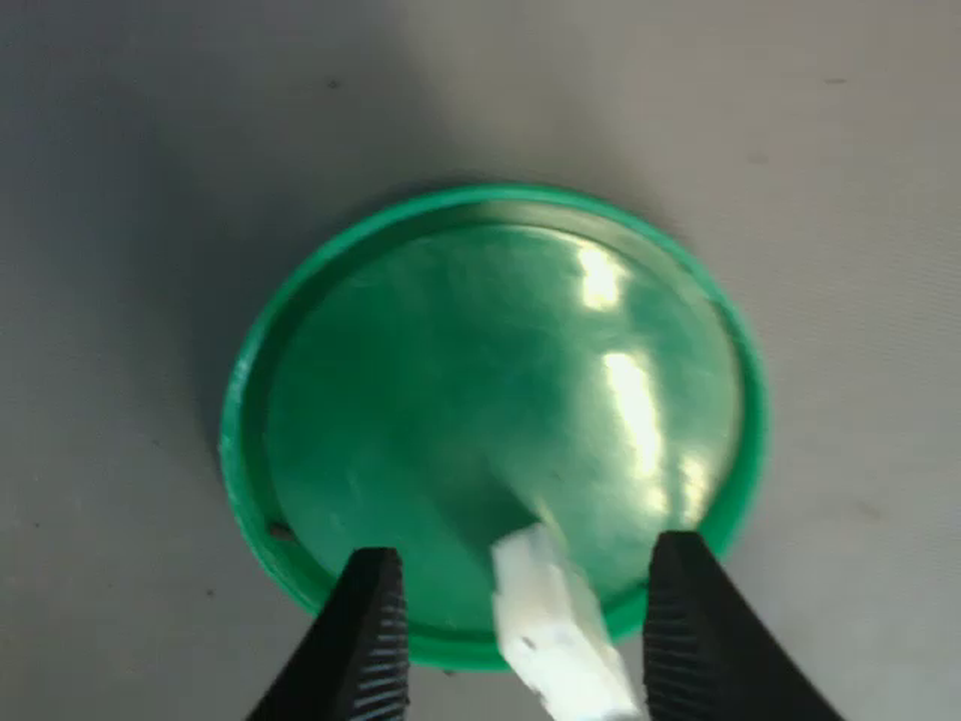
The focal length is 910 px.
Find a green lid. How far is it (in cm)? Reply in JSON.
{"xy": [449, 377], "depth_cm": 15.0}
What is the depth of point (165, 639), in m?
0.17
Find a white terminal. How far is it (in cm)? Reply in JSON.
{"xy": [553, 631], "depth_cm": 14.1}
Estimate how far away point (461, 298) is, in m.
0.14
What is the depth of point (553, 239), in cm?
14.3
